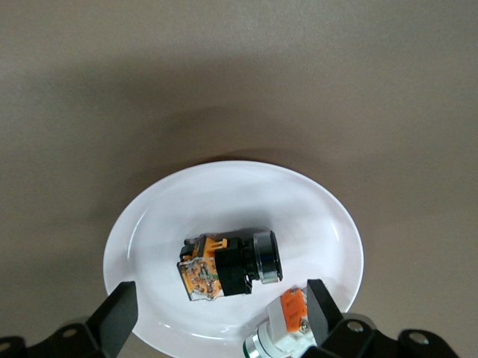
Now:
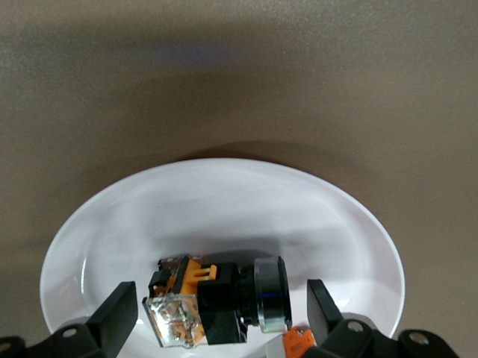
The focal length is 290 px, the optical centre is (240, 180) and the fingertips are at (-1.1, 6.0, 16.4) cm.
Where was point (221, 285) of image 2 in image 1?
[231, 250]
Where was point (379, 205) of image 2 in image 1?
[340, 189]
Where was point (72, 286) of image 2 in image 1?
[122, 262]
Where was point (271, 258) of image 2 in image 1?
[265, 232]
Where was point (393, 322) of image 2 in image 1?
[359, 275]
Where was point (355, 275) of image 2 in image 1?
[327, 240]
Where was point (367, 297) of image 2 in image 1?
[337, 257]
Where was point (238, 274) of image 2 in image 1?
[242, 245]
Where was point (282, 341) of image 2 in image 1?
[280, 301]
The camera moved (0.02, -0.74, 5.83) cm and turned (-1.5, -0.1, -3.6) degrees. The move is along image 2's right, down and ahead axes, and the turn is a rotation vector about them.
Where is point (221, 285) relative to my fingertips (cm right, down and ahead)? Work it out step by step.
In image 1: (231, 250)
Lens distortion: small
With the camera's turn undone = (231, 250) rotated by (1.5, 0.1, 3.6) degrees = (227, 241)
Disparity in y = 241 - 285 = -44 px
Pixels from centre = 241 - 180 = 61 px
Depth = (focal length * move down - pixels from centre * move ahead) / disparity = (290 * (-0.74) - 61 * 5.83) / (-44) = (-214.6 - 355.63) / (-44) = -570.23 / (-44) = 13.0 cm
Right of the camera = (x - centre x) * depth / focal length = (221 - 240) * 13.0 / 290 = -0.9 cm
Down from the camera = (y - centre y) * depth / focal length = (285 - 180) * 13.0 / 290 = 4.7 cm
From the fingertips = (right, down, depth) - fingertips = (-0.9, 4.7, 13.0) - (-1.1, 6.0, 16.4) = (0.2, -1.3, -3.4) cm
Between the fingers? maybe
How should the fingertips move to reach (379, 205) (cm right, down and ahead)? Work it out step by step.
In image 1: (340, 189)
Lens distortion: small
With the camera's turn undone = (340, 189) rotated by (1.5, 0.1, 3.6) degrees = (340, 188)
Disparity in x = 340 - 379 = -39 px
Pixels from centre = 340 - 240 = 100 px
Depth = (focal length * move right - pixels from centre * move ahead) / disparity = (290 * 0.02 - 100 * 5.83) / (-39) = (5.8 - 583) / (-39) = -577.2 / (-39) = 14.8 cm
Right of the camera = (x - centre x) * depth / focal length = (379 - 240) * 14.8 / 290 = 7.1 cm
Down from the camera = (y - centre y) * depth / focal length = (205 - 180) * 14.8 / 290 = 1.3 cm
From the fingertips = (right, down, depth) - fingertips = (7.1, 1.3, 14.8) - (-1.1, 6.0, 16.4) = (8.2, -4.7, -1.6) cm
Between the fingers? no
